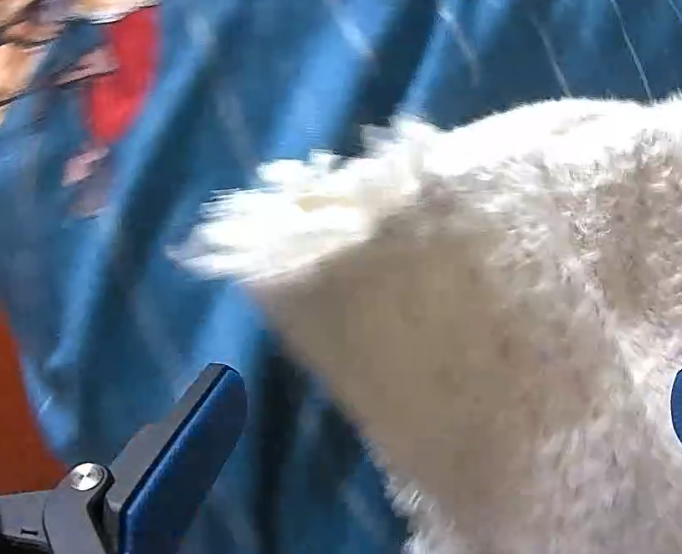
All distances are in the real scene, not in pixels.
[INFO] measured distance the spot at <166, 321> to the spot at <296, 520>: 0.11 m
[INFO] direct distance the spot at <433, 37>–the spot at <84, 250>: 0.22 m
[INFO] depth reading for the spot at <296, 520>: 0.24 m
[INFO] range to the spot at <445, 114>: 0.25 m
